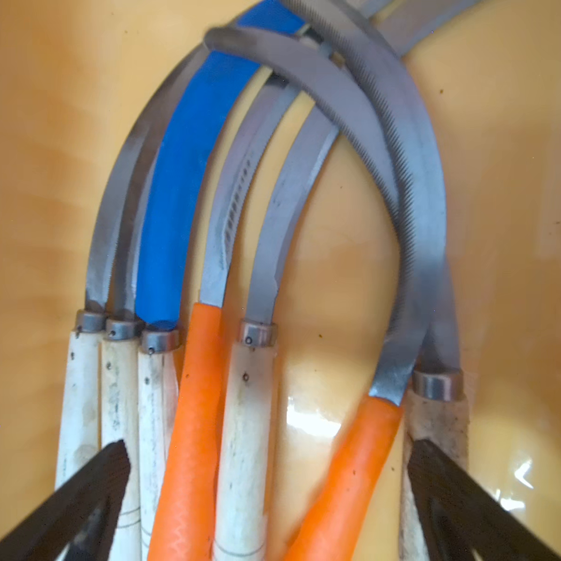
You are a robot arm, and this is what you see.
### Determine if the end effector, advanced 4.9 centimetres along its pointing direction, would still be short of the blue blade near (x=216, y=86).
Yes

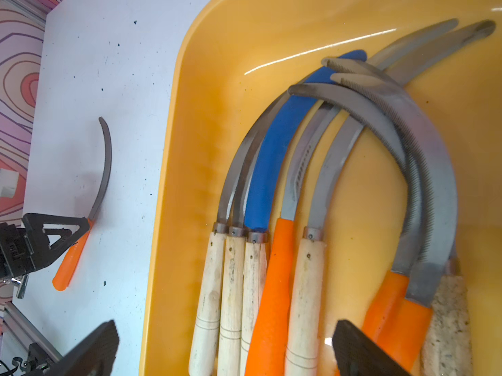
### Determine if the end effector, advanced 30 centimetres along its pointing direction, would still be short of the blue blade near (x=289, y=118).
No

